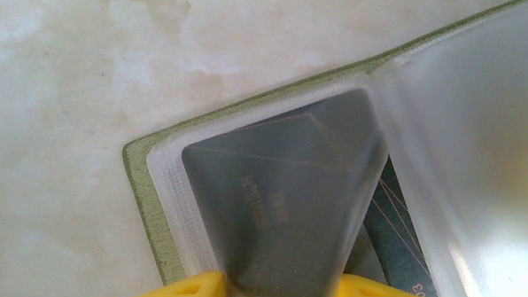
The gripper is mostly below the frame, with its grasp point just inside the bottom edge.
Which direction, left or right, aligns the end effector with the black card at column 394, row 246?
right
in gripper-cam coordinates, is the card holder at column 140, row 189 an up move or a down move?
up
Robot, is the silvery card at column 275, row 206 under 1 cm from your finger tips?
no
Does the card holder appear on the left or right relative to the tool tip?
left
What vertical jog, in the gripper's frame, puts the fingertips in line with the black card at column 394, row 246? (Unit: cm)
up: 0.5 cm
